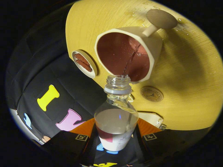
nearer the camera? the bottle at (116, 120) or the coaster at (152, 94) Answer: The bottle.
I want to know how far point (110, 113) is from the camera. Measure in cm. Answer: 8.8 centimeters.
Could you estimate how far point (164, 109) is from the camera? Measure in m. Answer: 0.298 meters.
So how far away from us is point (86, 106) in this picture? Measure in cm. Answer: 58.5 centimeters.
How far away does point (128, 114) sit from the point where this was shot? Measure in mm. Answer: 87 millimeters.
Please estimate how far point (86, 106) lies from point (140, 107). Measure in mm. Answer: 418 millimeters.
